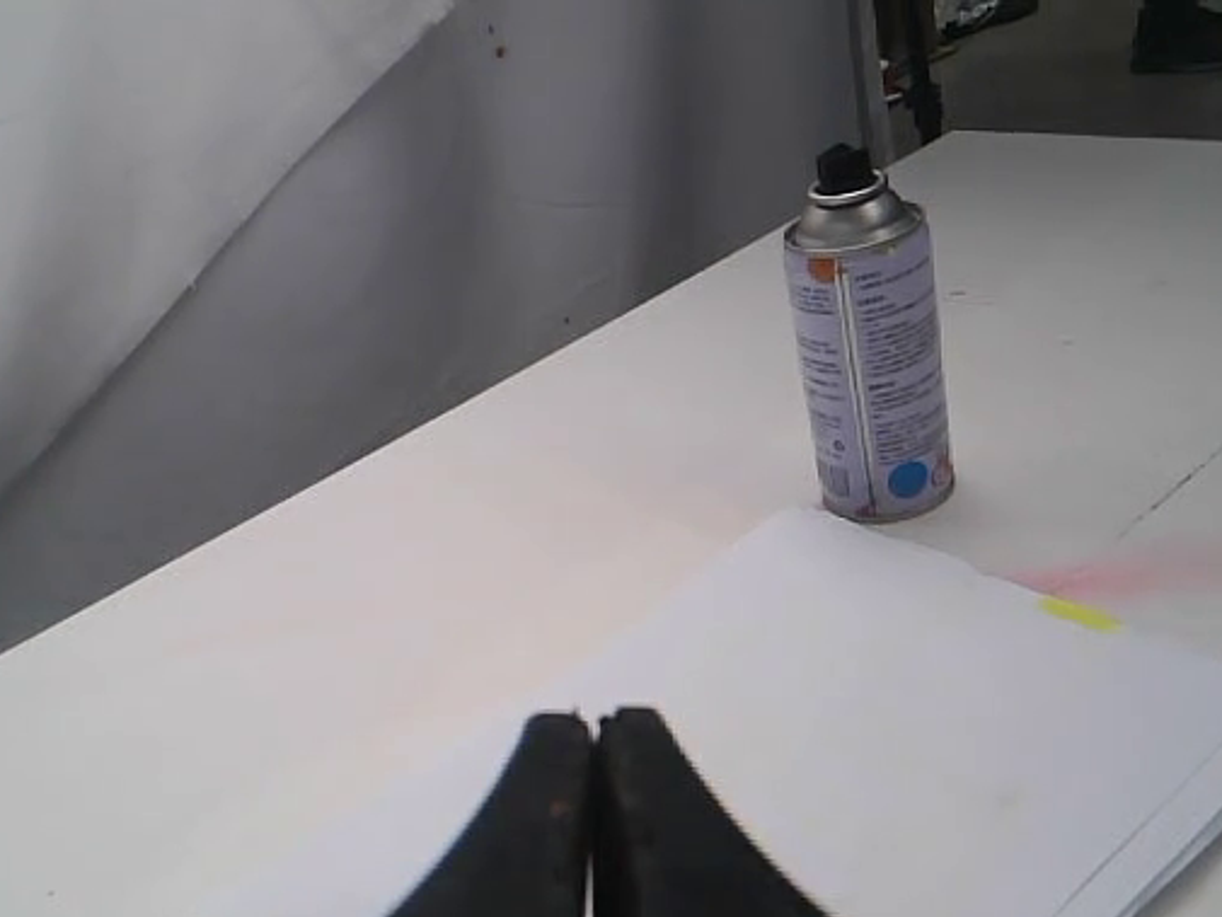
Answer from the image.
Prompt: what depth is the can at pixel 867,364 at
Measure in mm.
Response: Around 496 mm.

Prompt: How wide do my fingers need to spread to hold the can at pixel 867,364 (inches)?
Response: Around 2.3 in.

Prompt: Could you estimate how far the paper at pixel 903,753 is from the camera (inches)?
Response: Around 16.1 in.

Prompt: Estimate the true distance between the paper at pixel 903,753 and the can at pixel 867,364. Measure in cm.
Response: Around 16.9 cm.

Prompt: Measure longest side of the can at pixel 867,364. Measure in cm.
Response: Around 16.3 cm.

